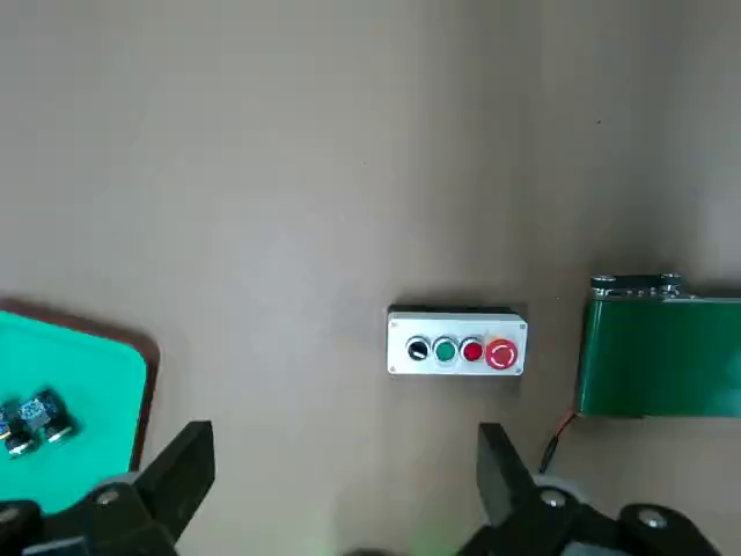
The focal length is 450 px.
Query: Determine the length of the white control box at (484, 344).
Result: 17.1 cm
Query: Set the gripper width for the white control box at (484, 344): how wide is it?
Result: 7.6 cm
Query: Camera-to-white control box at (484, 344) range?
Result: 54.8 cm
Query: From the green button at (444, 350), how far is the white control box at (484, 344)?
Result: 5.1 cm
